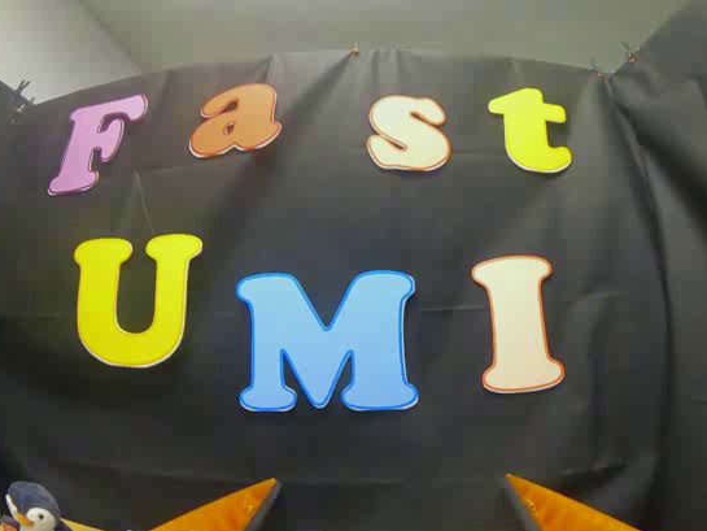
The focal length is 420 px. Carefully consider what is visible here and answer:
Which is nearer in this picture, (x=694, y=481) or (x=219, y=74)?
(x=694, y=481)

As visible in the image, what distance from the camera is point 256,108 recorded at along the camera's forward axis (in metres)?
1.04

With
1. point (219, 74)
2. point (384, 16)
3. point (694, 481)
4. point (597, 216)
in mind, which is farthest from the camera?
point (384, 16)

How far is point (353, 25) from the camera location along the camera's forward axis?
200.3cm

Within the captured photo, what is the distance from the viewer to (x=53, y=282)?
2.924 feet

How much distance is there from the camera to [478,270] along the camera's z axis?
33.13 inches

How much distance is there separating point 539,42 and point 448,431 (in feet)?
7.35

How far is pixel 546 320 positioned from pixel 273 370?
56.1cm

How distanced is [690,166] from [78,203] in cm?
147.8

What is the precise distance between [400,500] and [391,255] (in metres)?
0.56

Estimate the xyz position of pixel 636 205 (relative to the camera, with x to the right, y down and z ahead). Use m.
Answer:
(0.663, -0.187, 0.849)

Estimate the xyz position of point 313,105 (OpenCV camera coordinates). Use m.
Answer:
(-0.110, -0.475, 1.031)

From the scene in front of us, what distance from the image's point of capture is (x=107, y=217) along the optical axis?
944 mm

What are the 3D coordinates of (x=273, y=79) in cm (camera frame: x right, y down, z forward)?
(-23.1, -59.6, 107.1)

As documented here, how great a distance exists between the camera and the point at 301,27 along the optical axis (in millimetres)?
2037

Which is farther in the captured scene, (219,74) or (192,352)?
(219,74)

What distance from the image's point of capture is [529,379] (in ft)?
2.47

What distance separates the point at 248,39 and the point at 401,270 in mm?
2093

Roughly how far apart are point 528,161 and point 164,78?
1.08m

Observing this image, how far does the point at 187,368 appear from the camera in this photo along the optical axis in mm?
809

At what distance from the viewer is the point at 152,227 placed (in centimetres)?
92.4

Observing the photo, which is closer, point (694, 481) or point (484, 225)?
point (694, 481)

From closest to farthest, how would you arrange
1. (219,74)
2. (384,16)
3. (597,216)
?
(597,216)
(219,74)
(384,16)
